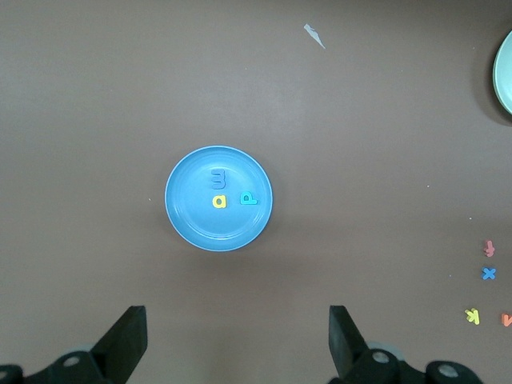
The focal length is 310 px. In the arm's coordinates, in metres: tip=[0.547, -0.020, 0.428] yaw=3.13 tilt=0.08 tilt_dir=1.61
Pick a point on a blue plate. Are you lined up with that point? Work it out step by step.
Blue plate: pixel (218, 190)
Where the gripper would land: (252, 190)
Gap right in the image ≈ -0.065 m
Gap up in the image ≈ 0.002 m
Image right, in the arm's axes = (cos(yaw), sin(yaw)) = (cos(3.13), sin(3.13)) = (-1.000, 0.012)
Image up, in the arm's axes = (-sin(yaw), cos(yaw)) = (-0.012, -1.000)
Move = gap right * image right + gap up * image up = -0.065 * (-1.000, 0.012) + 0.002 * (-0.012, -1.000) = (0.065, -0.003) m
New position = tip + move = (0.547, -0.020) + (0.065, -0.003) = (0.612, -0.023) m
Length of the move = sqrt(0.065^2 + (-0.003)^2) = 0.065 m
Lined up (within 0.02 m)? 0.065 >= 0.02, so no
